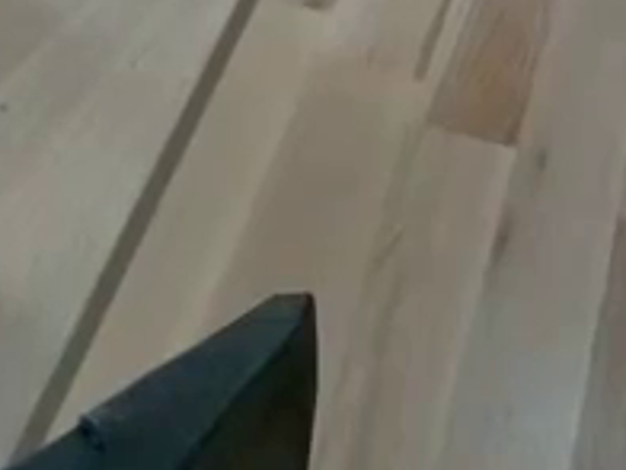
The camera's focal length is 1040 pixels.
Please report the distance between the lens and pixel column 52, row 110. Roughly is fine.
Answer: Approximately 24 centimeters.
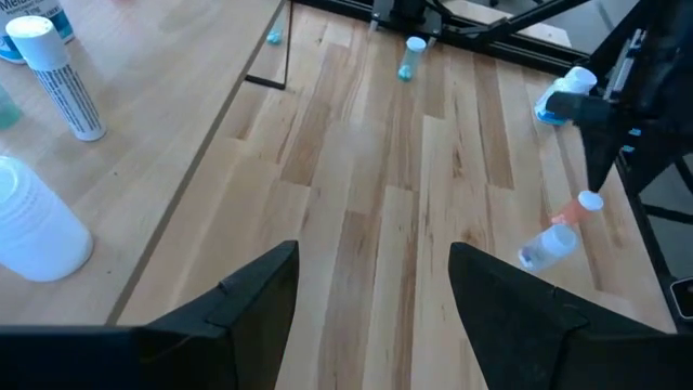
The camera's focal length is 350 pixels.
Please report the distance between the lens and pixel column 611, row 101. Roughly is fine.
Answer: Approximately 34 centimeters.
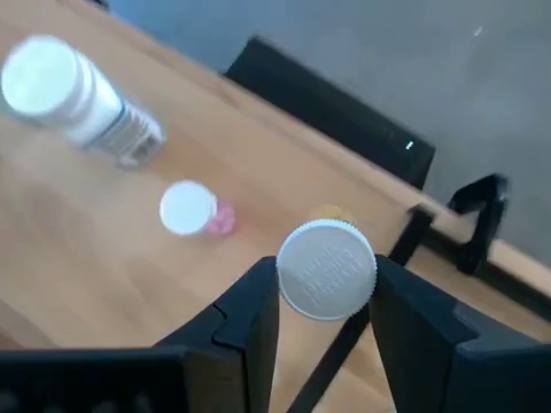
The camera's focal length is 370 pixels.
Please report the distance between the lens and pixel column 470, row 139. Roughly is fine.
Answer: Approximately 117 centimeters.
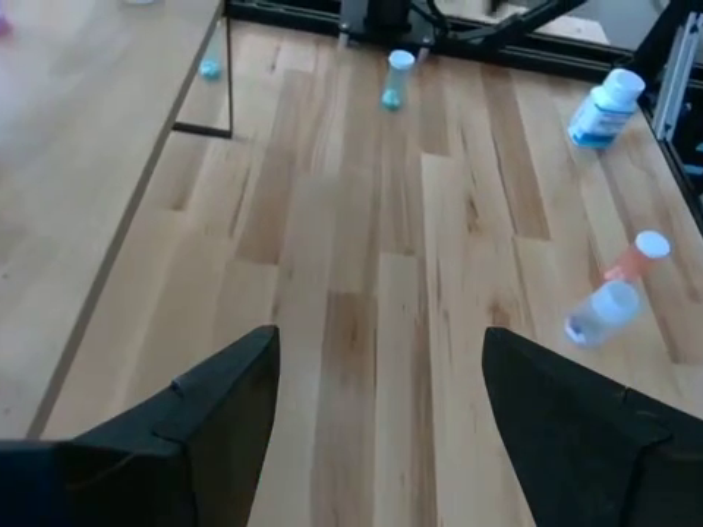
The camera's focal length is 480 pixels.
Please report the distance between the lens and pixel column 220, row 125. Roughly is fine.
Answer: Approximately 50 centimeters.
